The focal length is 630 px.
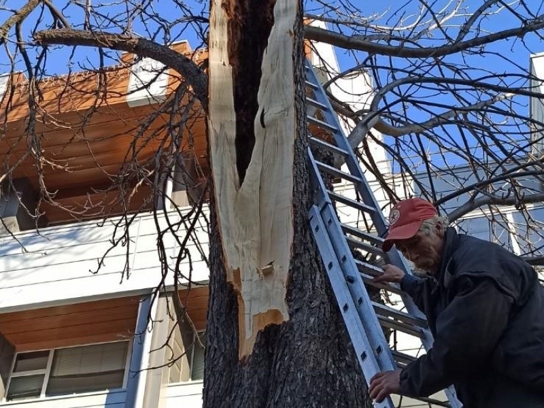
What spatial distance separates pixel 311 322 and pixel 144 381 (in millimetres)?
4781

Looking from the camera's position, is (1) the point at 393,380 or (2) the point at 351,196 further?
(2) the point at 351,196

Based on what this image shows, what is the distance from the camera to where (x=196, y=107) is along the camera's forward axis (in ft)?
23.9

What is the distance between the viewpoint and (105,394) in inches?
288

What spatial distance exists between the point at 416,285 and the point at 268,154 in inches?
33.2

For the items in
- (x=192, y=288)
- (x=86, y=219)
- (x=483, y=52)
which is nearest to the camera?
(x=483, y=52)

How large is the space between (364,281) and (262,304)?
495 mm

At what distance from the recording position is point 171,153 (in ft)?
16.6

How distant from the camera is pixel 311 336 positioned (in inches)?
94.9

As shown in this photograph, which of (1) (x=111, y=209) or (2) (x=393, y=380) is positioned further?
(1) (x=111, y=209)

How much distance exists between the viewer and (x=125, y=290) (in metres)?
7.75

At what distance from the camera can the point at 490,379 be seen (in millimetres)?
1889

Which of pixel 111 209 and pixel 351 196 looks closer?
pixel 111 209

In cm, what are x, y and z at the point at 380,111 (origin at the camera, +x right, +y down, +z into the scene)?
(74, -63, 431)

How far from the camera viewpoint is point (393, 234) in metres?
2.27

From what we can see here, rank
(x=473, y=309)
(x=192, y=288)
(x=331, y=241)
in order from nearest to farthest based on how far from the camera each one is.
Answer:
(x=473, y=309)
(x=331, y=241)
(x=192, y=288)

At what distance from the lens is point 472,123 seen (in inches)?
185

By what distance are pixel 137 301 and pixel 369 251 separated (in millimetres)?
5265

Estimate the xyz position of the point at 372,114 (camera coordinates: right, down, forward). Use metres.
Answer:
(0.70, -0.62, 4.40)

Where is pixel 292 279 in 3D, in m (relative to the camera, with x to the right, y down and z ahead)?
(0.08, 0.30, 2.54)

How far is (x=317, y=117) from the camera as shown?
539cm

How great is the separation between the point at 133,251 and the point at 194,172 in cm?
214

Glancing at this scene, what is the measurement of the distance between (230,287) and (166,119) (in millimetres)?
6585
